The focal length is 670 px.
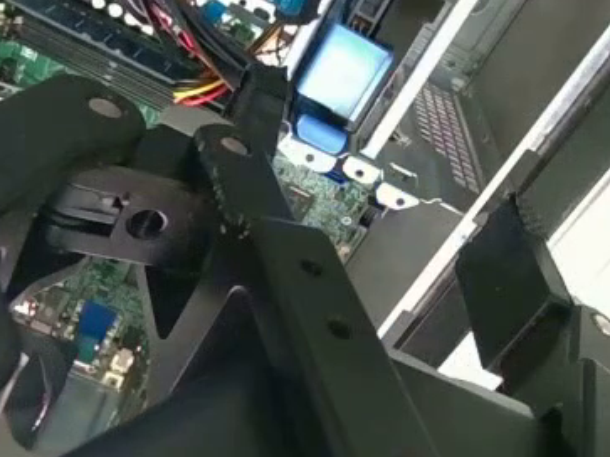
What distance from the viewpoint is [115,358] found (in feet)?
1.48

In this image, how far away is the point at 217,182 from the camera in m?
0.10

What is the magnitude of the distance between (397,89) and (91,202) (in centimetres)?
14.5

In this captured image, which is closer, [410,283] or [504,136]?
[410,283]

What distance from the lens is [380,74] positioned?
209mm

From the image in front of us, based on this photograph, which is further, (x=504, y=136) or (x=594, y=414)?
(x=504, y=136)

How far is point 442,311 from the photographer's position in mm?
239

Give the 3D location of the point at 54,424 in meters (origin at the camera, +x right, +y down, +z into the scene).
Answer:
(-0.146, 0.114, 0.402)

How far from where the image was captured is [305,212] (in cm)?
40.3

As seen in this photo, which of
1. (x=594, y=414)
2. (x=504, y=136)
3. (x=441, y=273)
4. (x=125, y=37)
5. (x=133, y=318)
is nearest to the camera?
(x=594, y=414)

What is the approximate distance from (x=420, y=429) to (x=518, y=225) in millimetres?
79

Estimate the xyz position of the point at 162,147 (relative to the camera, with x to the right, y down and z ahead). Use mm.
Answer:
(-23, -13, 107)

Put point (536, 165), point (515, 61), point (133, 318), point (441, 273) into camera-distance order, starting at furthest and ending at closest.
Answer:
point (133, 318), point (515, 61), point (441, 273), point (536, 165)

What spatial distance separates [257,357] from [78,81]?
0.05 m

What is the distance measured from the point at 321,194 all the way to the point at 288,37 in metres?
0.12

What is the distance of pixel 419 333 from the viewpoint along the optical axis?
246mm

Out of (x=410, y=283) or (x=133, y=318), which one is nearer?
(x=410, y=283)

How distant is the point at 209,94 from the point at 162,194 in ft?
0.69

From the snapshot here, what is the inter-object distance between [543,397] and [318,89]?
14.0 centimetres

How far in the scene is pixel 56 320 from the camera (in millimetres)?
443

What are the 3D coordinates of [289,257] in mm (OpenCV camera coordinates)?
(-2, 4, 85)

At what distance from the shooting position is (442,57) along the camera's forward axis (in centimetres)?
35.8

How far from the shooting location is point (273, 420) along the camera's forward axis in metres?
0.07
